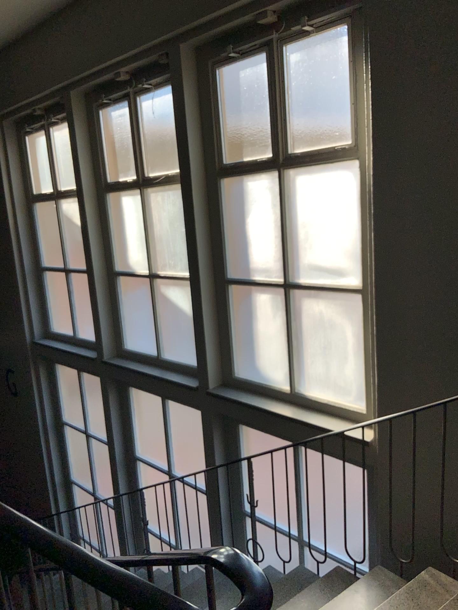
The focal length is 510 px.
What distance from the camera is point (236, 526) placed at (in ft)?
14.3

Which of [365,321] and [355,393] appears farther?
[355,393]

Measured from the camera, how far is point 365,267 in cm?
295

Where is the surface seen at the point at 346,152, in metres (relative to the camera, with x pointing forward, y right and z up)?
(3.19, 0.72, 0.94)

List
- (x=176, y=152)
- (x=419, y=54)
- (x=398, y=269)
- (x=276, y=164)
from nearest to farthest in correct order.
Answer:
(x=419, y=54)
(x=398, y=269)
(x=276, y=164)
(x=176, y=152)

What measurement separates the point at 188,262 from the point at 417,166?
2.11m

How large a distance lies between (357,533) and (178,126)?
330cm

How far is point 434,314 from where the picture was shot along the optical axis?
106 inches

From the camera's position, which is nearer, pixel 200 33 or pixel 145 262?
pixel 200 33

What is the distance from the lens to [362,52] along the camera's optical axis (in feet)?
9.47

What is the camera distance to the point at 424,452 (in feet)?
9.45

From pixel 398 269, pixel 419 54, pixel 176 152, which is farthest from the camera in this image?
pixel 176 152

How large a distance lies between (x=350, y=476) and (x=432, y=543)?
2.77ft

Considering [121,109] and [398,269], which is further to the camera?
[121,109]

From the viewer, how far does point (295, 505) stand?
3.38m

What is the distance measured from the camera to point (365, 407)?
3.17 metres

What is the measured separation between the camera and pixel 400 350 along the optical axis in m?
2.89

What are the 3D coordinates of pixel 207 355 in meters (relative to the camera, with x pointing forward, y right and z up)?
(4.29, -0.19, -0.44)

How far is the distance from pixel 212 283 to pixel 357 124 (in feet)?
5.71

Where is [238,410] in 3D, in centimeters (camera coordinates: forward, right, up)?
(408, 7, -85)

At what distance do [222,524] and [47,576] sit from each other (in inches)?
96.2

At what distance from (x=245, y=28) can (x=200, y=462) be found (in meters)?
3.52

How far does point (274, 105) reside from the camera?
346cm
